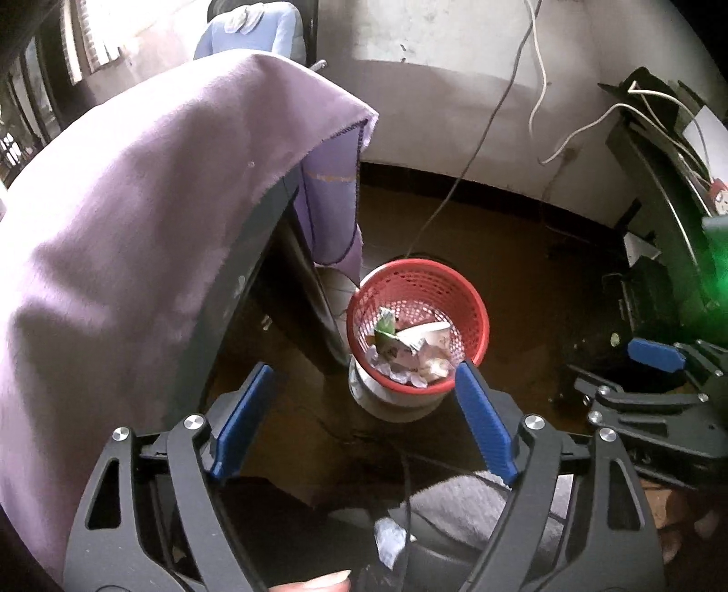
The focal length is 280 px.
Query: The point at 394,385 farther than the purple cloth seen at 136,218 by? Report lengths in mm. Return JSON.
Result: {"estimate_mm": 293}
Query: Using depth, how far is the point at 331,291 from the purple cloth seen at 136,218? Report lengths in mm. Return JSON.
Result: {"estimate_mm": 846}
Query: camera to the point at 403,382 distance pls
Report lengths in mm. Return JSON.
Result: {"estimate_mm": 391}
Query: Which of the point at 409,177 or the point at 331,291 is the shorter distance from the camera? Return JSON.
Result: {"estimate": "point at 331,291"}
